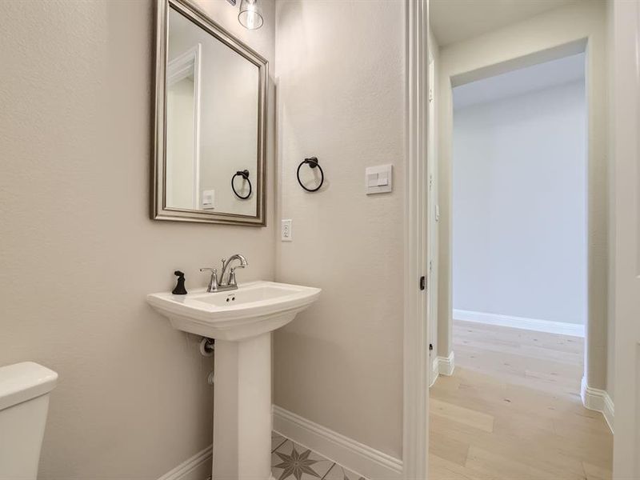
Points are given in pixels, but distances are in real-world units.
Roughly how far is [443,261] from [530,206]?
1925mm

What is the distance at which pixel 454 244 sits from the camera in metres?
3.97

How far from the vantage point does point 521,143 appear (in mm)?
3510

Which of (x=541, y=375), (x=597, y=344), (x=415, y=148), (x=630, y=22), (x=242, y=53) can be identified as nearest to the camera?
(x=630, y=22)

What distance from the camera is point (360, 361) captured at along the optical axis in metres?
1.35

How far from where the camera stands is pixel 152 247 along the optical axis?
1.10 meters

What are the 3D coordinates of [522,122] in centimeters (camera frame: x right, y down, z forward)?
(238, -139, 349)

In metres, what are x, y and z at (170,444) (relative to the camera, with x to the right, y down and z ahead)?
(-0.62, 0.84, 1.17)

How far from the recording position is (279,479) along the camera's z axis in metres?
1.27

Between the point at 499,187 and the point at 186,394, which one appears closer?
the point at 186,394

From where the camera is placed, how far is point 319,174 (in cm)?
148

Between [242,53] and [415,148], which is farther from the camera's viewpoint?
[242,53]

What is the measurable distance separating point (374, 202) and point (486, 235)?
3.06 meters

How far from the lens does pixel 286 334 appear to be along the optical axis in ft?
5.21

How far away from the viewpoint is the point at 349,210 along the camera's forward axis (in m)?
1.39

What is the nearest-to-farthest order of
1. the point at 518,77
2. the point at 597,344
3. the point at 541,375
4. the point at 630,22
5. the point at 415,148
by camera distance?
the point at 630,22 → the point at 415,148 → the point at 597,344 → the point at 541,375 → the point at 518,77

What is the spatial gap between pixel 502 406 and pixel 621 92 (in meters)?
1.85

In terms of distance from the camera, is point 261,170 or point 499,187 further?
point 499,187

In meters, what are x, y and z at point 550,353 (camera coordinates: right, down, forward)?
(2.14, 1.06, 2.79)

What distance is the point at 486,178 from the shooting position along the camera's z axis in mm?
3714

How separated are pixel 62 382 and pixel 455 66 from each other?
3.00 metres

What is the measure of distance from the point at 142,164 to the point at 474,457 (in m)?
2.03

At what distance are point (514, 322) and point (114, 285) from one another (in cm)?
409
